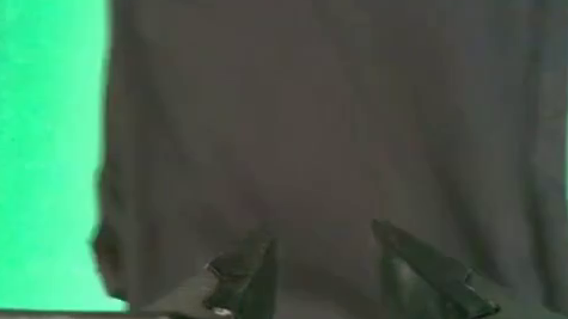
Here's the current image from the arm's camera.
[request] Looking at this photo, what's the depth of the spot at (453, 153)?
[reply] 18 cm or so.
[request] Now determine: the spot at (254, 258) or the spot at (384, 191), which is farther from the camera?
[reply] The spot at (384, 191) is the more distant one.
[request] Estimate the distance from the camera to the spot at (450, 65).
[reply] 18 cm, roughly.
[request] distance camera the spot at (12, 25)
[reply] Estimated at 19 cm.
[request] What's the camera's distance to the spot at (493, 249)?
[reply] Estimated at 17 cm.
